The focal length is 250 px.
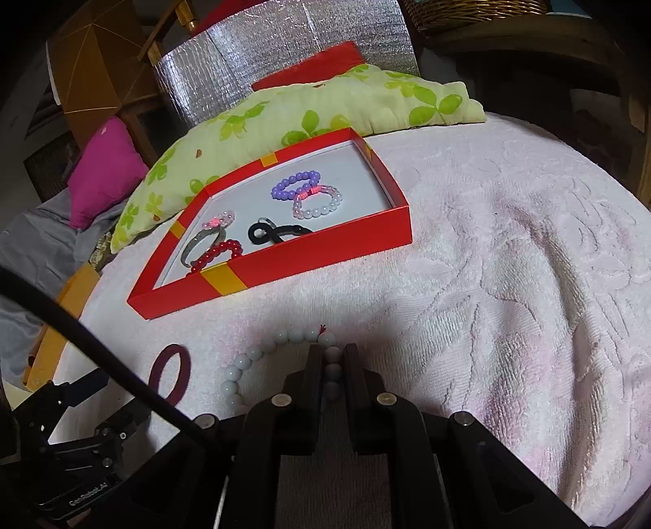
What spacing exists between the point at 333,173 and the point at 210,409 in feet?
0.869

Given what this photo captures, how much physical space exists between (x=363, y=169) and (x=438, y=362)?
23.1 centimetres

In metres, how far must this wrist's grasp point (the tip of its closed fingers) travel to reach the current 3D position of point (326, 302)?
0.035

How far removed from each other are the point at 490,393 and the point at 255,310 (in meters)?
0.149

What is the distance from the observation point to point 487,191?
18.6 cm

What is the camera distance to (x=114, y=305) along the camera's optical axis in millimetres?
272

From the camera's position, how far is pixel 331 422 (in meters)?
0.103

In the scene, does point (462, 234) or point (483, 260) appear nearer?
point (483, 260)

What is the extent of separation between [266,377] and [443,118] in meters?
0.460

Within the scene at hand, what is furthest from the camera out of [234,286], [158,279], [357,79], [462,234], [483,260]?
[357,79]

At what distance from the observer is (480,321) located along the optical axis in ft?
0.361

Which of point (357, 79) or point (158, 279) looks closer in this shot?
point (158, 279)

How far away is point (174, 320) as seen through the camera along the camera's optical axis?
0.634ft

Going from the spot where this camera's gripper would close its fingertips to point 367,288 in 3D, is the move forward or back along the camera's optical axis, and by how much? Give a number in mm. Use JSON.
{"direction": "forward", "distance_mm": 20}

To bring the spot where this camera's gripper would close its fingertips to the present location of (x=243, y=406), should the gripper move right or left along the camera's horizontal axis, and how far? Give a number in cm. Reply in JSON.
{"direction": "left", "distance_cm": 4.8}

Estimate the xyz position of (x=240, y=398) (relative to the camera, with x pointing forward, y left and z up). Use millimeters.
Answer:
(124, 50, -63)

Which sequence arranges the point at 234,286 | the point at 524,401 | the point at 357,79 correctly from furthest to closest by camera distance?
the point at 357,79
the point at 234,286
the point at 524,401

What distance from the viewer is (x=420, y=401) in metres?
0.096

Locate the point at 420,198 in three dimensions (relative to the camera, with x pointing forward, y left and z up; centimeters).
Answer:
(20.2, -8.1, 7.8)

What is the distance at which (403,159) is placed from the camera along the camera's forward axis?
0.269 m

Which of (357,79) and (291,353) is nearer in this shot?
(291,353)

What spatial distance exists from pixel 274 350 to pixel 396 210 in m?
0.112

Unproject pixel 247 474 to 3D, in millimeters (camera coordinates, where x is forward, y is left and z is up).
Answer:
(44, 19, -44)

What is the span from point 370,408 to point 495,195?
0.702 feet

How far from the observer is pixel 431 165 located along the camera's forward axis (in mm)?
243

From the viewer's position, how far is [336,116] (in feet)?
1.122

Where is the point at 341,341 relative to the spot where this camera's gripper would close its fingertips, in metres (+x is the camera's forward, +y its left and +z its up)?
(0.001, -0.005, 0.007)
